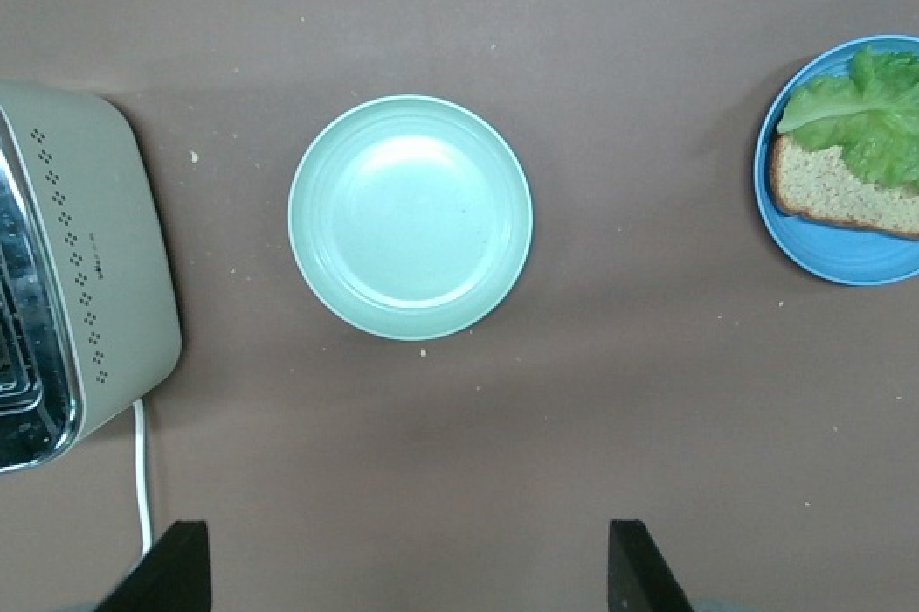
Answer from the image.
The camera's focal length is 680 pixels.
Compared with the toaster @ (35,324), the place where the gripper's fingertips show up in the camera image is lower.
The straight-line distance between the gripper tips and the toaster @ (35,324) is 34 cm.
